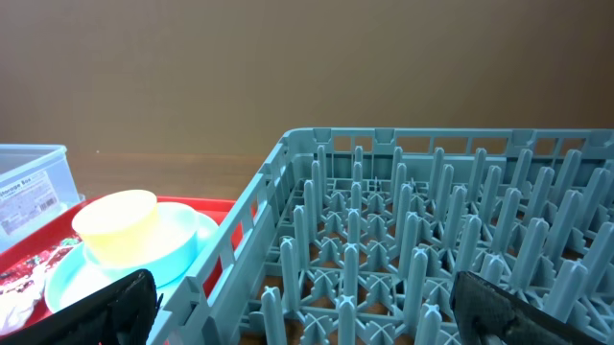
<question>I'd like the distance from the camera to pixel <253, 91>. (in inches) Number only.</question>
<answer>23.6</answer>
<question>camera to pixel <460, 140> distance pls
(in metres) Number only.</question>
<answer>0.464</answer>
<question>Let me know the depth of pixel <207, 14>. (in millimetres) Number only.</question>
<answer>552</answer>
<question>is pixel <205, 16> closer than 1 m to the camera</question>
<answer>Yep</answer>
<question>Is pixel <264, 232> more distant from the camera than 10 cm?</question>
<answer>Yep</answer>
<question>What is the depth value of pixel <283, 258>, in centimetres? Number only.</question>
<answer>27.9</answer>
